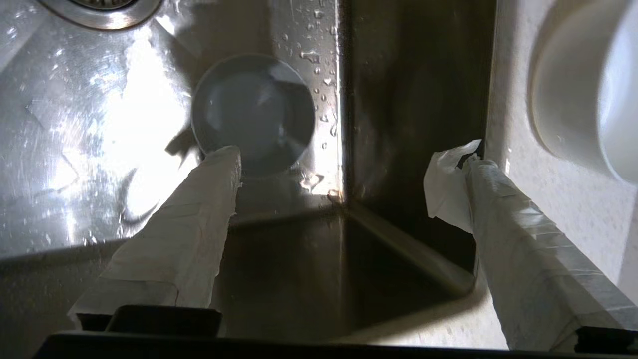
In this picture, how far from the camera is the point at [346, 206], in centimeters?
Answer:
42.6cm
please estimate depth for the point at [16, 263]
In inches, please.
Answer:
12.4in
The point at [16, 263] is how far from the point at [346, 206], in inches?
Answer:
14.0in
